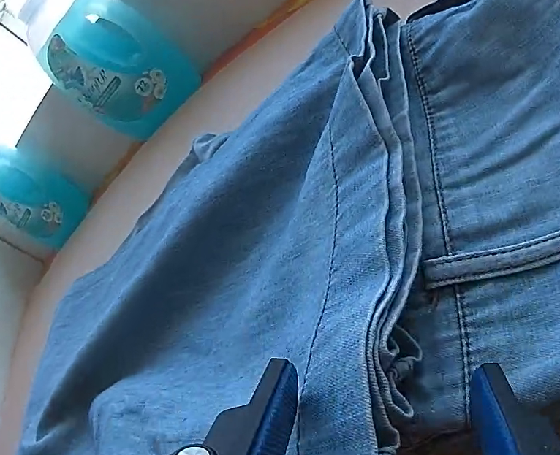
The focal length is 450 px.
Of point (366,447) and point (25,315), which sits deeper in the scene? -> Point (25,315).
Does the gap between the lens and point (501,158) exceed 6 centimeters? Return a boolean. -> True
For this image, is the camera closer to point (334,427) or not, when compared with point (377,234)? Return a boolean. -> True
